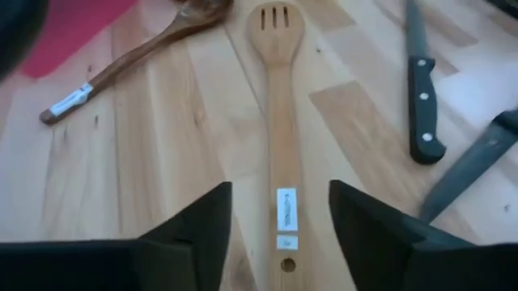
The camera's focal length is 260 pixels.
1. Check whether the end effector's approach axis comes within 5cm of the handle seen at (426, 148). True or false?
False.
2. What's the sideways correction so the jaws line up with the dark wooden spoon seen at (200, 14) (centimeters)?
Left: 7.6cm.
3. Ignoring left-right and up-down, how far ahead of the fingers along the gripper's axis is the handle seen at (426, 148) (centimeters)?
7.0cm.
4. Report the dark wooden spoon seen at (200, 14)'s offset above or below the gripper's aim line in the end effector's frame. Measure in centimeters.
Up: 9.4cm.
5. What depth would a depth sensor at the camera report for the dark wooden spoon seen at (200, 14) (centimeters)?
28.0cm.
